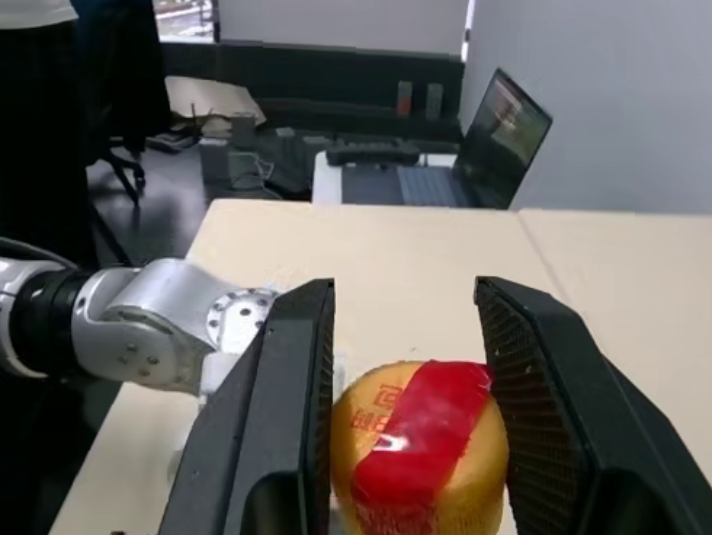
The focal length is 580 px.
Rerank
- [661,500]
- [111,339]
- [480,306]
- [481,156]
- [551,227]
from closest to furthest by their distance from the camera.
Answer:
1. [661,500]
2. [480,306]
3. [111,339]
4. [551,227]
5. [481,156]

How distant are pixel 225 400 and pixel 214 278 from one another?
23.5cm

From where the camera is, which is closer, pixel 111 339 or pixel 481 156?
pixel 111 339

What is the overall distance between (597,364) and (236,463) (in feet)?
0.145

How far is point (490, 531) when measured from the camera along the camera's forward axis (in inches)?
3.18

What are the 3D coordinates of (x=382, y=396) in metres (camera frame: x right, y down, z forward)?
(0.004, 0.019, 0.087)

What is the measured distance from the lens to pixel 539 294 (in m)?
0.089

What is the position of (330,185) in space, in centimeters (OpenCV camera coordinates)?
(-4.7, -15.0, 104.0)

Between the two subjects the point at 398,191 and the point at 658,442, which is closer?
the point at 658,442

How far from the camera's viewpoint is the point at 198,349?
0.272m

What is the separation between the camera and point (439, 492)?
0.076 m

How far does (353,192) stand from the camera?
1.012 meters

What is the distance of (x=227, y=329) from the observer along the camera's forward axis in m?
0.274

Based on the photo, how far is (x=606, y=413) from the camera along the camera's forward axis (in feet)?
0.214

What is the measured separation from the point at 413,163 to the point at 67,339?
0.916m

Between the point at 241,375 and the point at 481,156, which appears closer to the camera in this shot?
the point at 241,375

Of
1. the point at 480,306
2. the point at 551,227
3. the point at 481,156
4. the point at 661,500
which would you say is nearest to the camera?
the point at 661,500

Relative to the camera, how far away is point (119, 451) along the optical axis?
0.384m

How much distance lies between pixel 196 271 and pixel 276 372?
0.766ft

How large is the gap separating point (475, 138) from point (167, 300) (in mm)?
876

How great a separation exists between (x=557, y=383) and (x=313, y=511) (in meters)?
0.032

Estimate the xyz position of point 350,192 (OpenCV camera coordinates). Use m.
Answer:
(-0.010, -0.133, 1.012)

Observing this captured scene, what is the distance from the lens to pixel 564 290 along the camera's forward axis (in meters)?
0.579
